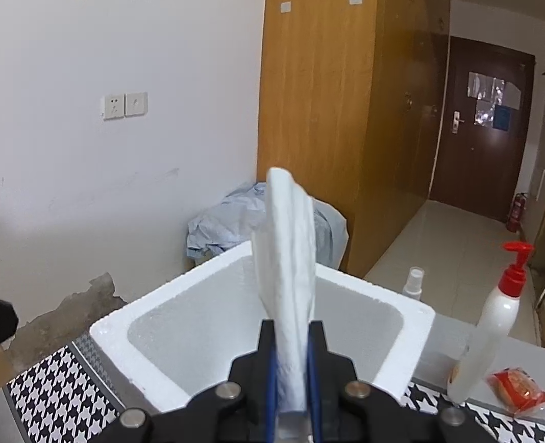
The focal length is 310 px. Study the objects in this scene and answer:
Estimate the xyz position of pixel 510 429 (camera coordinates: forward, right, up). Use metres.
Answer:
(0.221, 0.275, -0.236)

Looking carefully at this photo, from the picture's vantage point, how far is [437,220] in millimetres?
2889

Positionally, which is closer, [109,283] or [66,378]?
[66,378]

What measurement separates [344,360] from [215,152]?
1404 mm

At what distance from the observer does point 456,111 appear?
9.814 ft

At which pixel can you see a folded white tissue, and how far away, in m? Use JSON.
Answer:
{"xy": [288, 279], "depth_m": 0.111}

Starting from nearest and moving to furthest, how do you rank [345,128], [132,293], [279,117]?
[132,293], [345,128], [279,117]

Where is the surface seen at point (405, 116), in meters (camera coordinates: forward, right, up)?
(1.767, 0.821, 0.676)

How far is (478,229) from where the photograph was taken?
8.948 feet

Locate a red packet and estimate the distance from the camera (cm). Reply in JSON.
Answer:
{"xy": [517, 389], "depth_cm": 25.3}

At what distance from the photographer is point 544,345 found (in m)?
1.147

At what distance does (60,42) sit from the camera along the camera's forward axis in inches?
27.62

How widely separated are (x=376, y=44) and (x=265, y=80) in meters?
0.594

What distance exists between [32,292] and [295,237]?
44.65 inches

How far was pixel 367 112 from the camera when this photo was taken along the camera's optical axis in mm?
1243

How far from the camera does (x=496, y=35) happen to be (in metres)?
2.386

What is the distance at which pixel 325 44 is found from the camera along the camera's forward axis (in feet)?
4.090

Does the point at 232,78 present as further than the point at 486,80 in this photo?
No

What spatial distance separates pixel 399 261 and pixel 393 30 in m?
1.538
